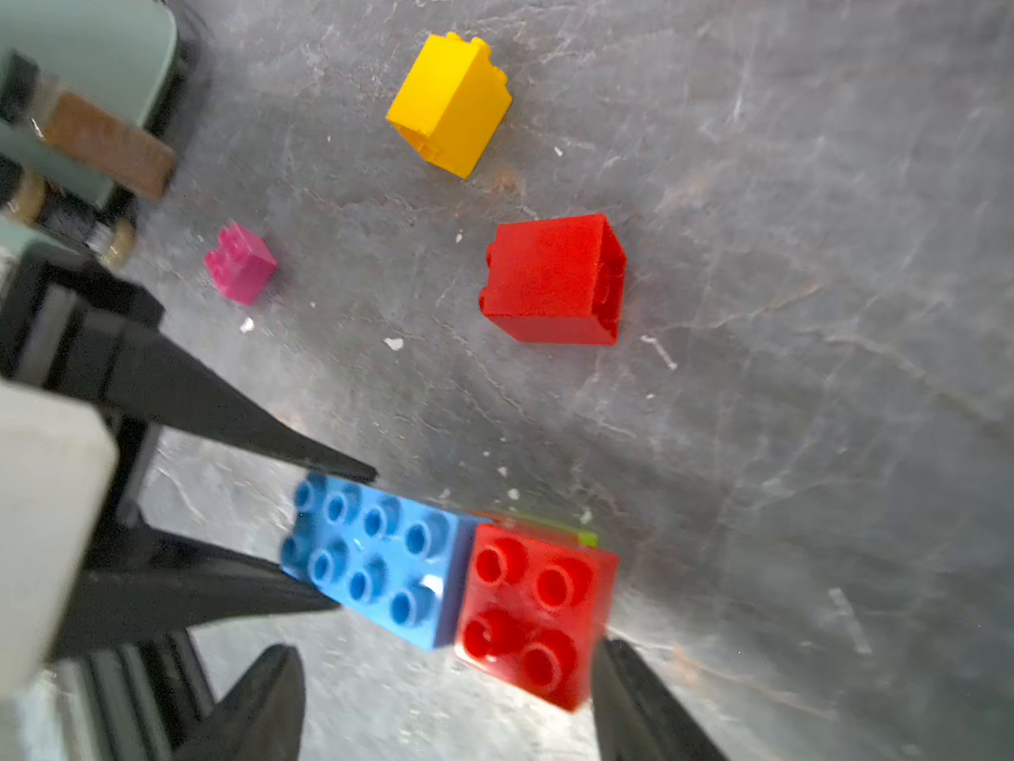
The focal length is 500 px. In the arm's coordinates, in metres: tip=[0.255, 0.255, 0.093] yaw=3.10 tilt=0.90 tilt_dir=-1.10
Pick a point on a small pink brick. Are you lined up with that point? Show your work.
Small pink brick: pixel (240, 263)
Where the gripper would land if it went straight down: (504, 645)
Error right in the picture ≈ -0.178 m
Error up in the picture ≈ 0.163 m
Picture right, in the arm's axes = (cos(yaw), sin(yaw)) = (cos(3.10), sin(3.10)) = (-0.999, 0.042)
Picture up, in the arm's axes = (-sin(yaw), cos(yaw)) = (-0.042, -0.999)
Move = error right * picture right + error up * picture up = -0.178 * (-0.999, 0.042) + 0.163 * (-0.042, -0.999) = (0.171, -0.170) m
New position = tip + move = (0.255, 0.255) + (0.171, -0.170) = (0.426, 0.085) m
Length of the move = sqrt(0.171^2 + (-0.170)^2) = 0.241 m
Lined up (within 0.02 m)? 0.241 >= 0.02, so no
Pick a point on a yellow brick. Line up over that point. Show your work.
Yellow brick: pixel (453, 99)
Where the gripper would land if it went straight down: (504, 645)
Error right in the picture ≈ -0.030 m
Error up in the picture ≈ 0.184 m
Picture right, in the arm's axes = (cos(yaw), sin(yaw)) = (cos(3.10), sin(3.10)) = (-0.999, 0.042)
Picture up, in the arm's axes = (-sin(yaw), cos(yaw)) = (-0.042, -0.999)
Move = error right * picture right + error up * picture up = -0.030 * (-0.999, 0.042) + 0.184 * (-0.042, -0.999) = (0.022, -0.185) m
New position = tip + move = (0.255, 0.255) + (0.022, -0.185) = (0.277, 0.070) m
Length of the move = sqrt(0.022^2 + (-0.185)^2) = 0.186 m
Lined up before moving (within 0.02 m)? 0.186 >= 0.02, so no
